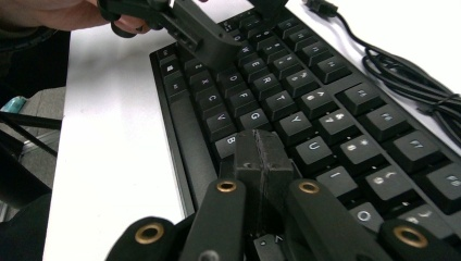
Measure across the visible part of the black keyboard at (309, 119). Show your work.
Actual size ≈ 16.4 cm
Endpoints: (160, 101), (434, 135)
Apparent size = √((434 - 160)² + (135 - 101)²) = 276 px
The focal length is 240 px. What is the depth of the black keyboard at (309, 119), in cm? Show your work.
Depth = focal length · actual size / apparent size = 240 · 16.4 / 276 = 14.3 cm
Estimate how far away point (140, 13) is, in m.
0.129
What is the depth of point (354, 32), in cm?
19.6
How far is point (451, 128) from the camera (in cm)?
12.7
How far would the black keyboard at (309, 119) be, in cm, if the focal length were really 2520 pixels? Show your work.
Depth = focal length · actual size / apparent size = 2520 · 16.4 / 276 = 149.7 cm
